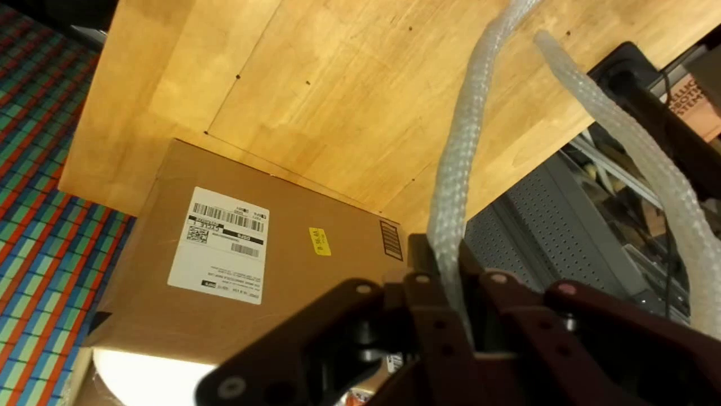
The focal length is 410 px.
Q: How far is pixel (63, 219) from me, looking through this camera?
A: Roughly 864 mm from the viewpoint.
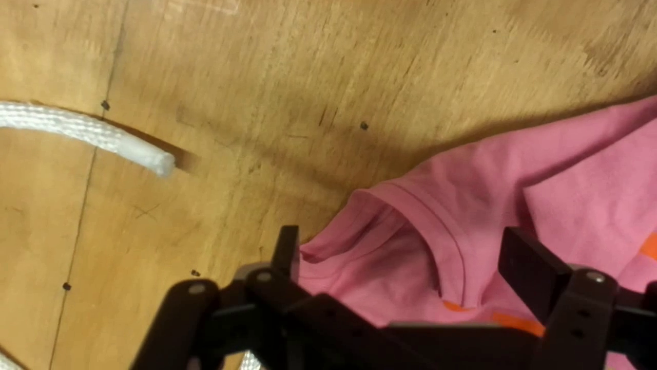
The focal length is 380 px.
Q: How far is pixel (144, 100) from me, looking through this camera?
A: Roughly 210 mm from the viewpoint.
